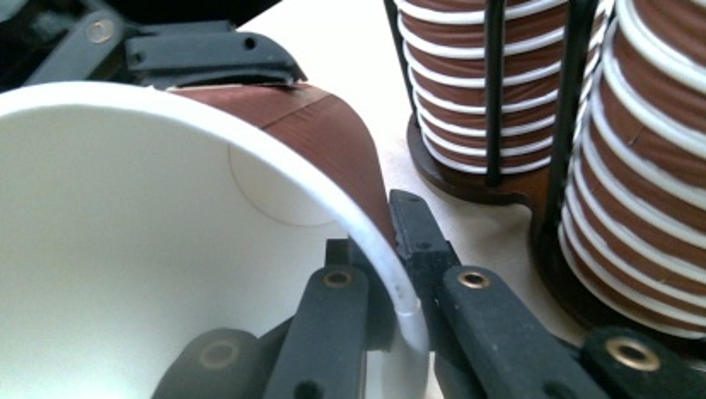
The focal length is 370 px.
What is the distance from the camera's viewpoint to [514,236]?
0.613 feet

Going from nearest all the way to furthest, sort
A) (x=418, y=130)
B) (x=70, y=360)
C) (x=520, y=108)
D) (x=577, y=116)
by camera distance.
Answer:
(x=70, y=360), (x=577, y=116), (x=520, y=108), (x=418, y=130)

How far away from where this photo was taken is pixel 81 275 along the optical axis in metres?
0.10

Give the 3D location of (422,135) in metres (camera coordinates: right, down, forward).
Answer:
(0.042, -0.039, 0.225)

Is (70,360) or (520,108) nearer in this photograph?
(70,360)

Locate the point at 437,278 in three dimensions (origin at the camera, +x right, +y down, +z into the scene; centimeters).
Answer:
(1.8, 1.6, 7.7)

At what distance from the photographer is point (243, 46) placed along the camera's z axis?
0.319 feet

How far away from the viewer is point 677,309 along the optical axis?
0.12m

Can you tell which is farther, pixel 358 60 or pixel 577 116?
pixel 358 60

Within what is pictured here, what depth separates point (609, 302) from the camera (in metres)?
0.14

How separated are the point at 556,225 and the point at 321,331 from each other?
5.70 inches

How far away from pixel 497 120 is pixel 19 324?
6.81 inches

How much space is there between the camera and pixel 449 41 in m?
0.14

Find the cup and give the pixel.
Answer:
(118, 249)

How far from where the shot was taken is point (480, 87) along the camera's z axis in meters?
0.15

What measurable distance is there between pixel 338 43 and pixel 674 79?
30.3 centimetres

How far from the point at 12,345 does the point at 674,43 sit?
165 mm

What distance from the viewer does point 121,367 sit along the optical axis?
11.3 cm
